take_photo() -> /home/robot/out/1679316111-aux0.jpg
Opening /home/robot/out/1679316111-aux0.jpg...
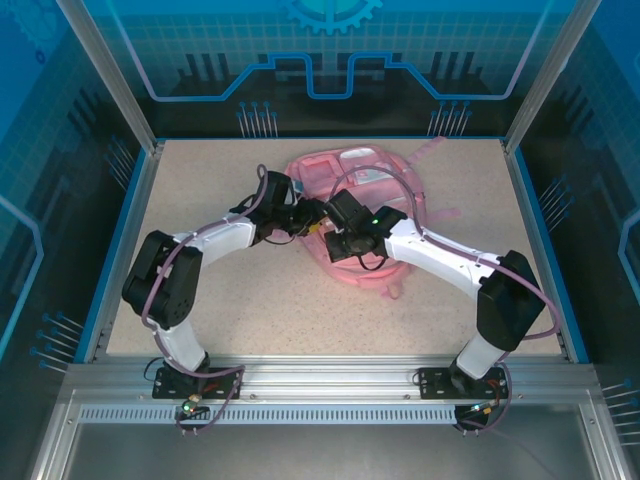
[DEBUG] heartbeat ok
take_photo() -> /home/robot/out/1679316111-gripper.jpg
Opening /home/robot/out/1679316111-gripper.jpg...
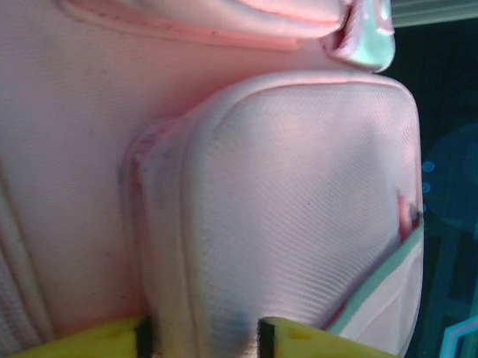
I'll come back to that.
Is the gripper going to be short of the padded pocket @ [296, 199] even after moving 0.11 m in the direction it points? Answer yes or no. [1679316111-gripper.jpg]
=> no
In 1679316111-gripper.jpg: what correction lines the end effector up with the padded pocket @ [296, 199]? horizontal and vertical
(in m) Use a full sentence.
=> Lining up the fingers on the padded pocket @ [296, 199] means moving them 0.033 m right and 0.019 m up.
